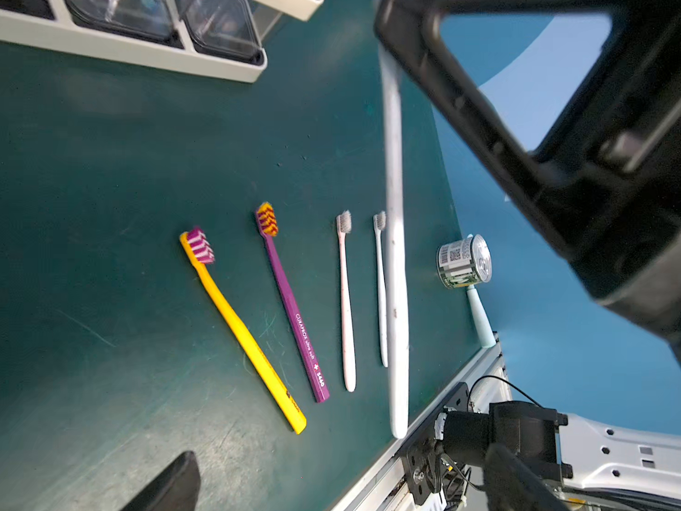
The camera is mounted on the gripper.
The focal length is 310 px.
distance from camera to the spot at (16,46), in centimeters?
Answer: 18
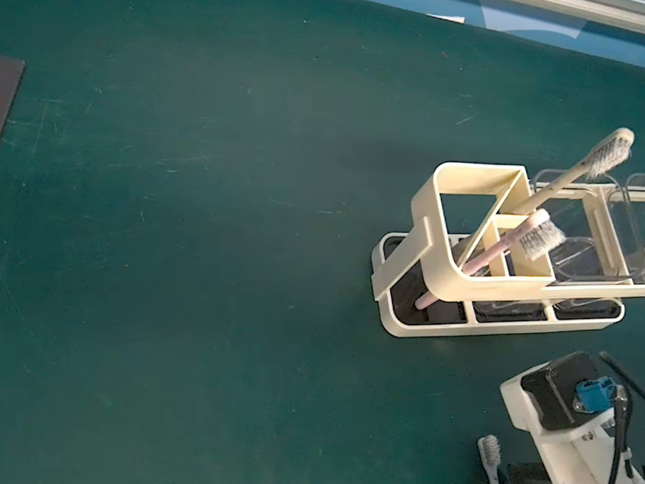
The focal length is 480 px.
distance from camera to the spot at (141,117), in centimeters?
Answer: 40
